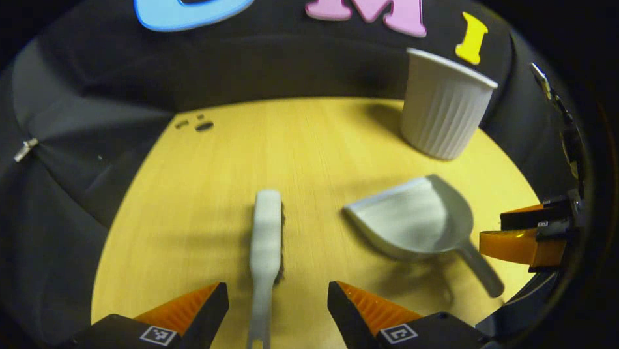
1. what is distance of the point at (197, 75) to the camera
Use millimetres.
~470 millimetres
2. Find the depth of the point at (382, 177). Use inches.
~15.2 inches
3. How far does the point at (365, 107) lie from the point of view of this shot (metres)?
~0.624 metres
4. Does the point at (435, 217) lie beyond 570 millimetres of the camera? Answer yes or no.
no
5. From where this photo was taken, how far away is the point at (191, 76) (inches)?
~18.4 inches
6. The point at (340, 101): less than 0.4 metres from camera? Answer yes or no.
no
